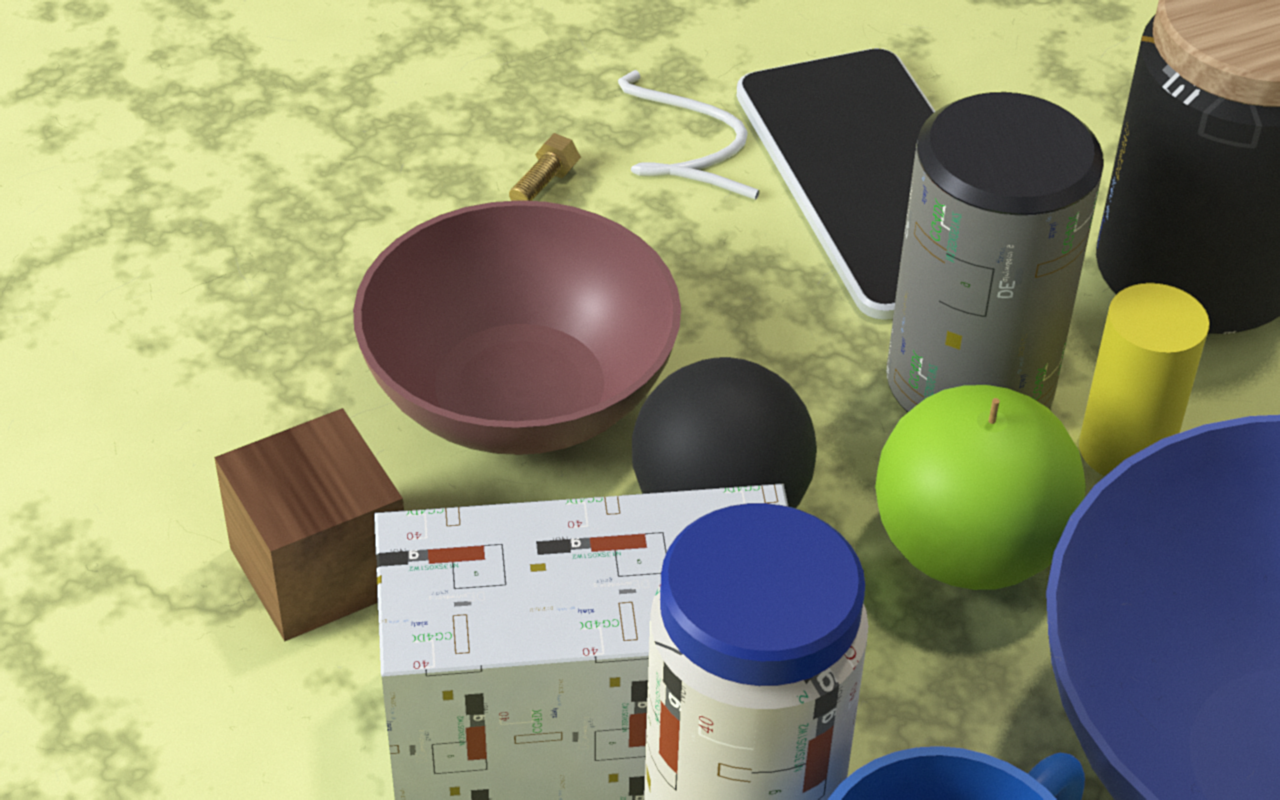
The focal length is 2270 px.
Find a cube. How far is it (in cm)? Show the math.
Location: (307, 520)
Edges: (278, 432), (353, 612)
Span in pixels = sqrt((353 - 278)**2 + (612 - 432)**2) = 195 px
Actual span ~ 6.9 cm
Distance = focal length * actual span / span in pixels = 2270 * 6.9 / 195 = 80.3 cm
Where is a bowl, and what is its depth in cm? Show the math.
Location: (517, 324)
Edges: (354, 327), (679, 327)
Span in pixels = 679 - 354 = 325 px
Actual span ~ 12.1 cm
Distance = focal length * actual span / span in pixels = 2270 * 12.1 / 325 = 84.5 cm
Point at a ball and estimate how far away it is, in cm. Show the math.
Location: (724, 431)
Edges: (636, 420), (815, 437)
Span in pixels = sqrt((815 - 636)**2 + (437 - 420)**2) = 180 px
Actual span ~ 6.3 cm
Distance = focal length * actual span / span in pixels = 2270 * 6.3 / 180 = 79.5 cm
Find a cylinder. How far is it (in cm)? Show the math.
Location: (1142, 373)
Edges: (1095, 370), (1189, 394)
Span in pixels = sqrt((1189 - 1095)**2 + (394 - 370)**2) = 97 px
Actual span ~ 3.5 cm
Distance = focal length * actual span / span in pixels = 2270 * 3.5 / 97 = 81.9 cm
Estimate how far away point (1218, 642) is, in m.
0.793
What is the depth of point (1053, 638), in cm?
71.2
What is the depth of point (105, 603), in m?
0.806
